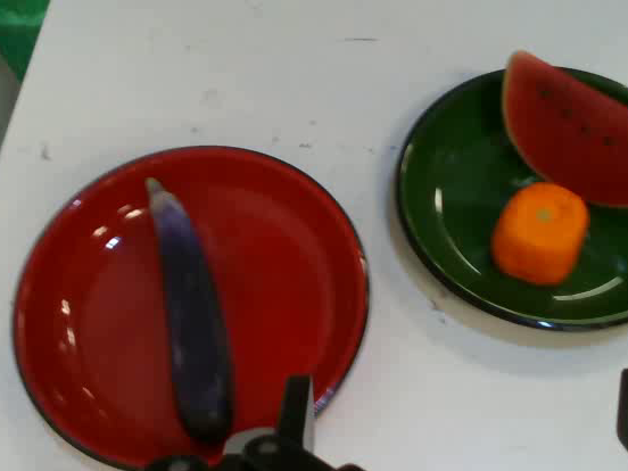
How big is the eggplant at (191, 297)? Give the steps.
Physical span ≈ 17.4 cm
Edge pixels: (179, 201), (211, 441)
Apparent span = sqrt((211 - 179)^2 + (441 - 201)^2) = 242 px
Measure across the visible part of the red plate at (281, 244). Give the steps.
Physical span ≈ 23.6 cm
Edge pixels: (26, 386), (349, 221)
Apparent span = sqrt((349 - 26)^2 + (386 - 221)^2) = 363 px
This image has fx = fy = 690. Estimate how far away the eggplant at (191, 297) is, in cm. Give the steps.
Depth = focal length * physical span / apparent span = 690 * 17.4 / 242 = 49.6 cm
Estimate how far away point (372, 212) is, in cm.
52.5
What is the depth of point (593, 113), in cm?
47.4
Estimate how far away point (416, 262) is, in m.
0.50
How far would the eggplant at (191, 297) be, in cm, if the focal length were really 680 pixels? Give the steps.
Depth = focal length * physical span / apparent span = 680 * 17.4 / 242 = 48.9 cm
